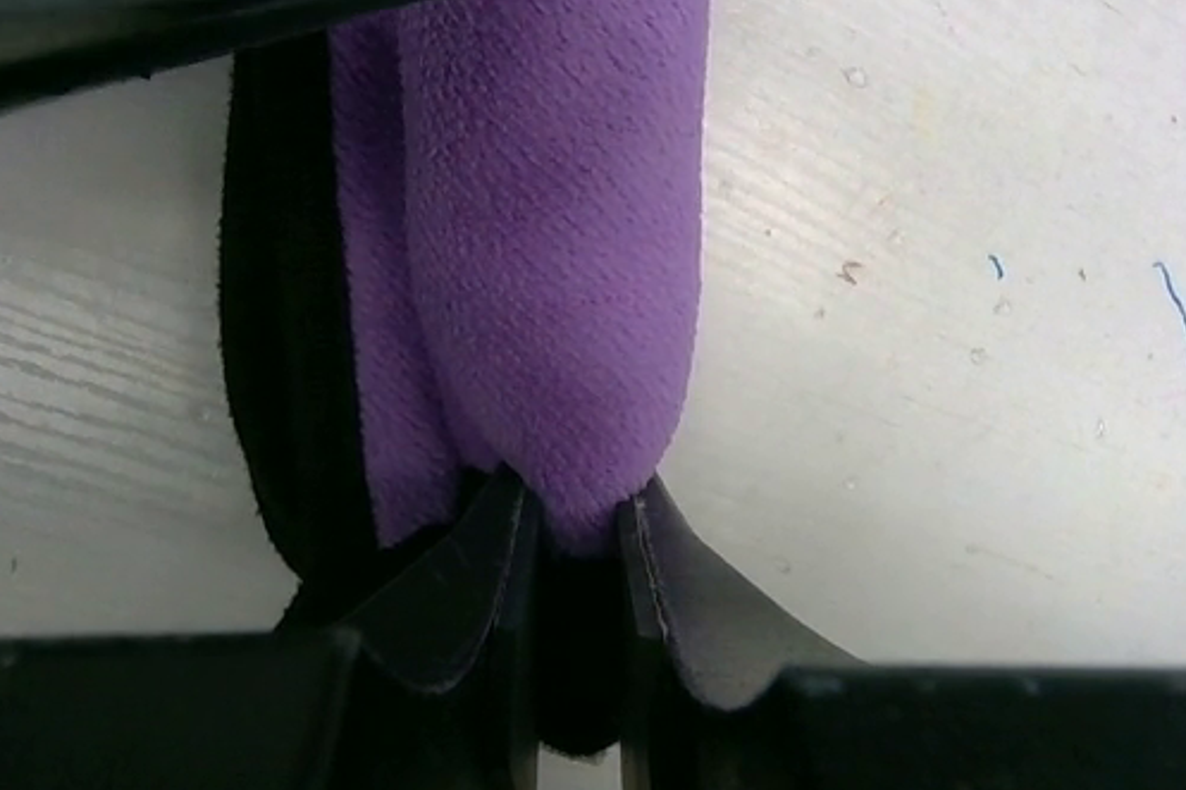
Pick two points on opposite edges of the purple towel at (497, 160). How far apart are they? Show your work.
Real span ~ 5.7 cm
Edges: (337, 153), (697, 169)
Span in the image = sqrt((697 - 337)**2 + (169 - 153)**2) = 360 px
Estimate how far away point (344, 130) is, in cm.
14.7
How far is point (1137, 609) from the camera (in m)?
0.198
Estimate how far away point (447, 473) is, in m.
0.146
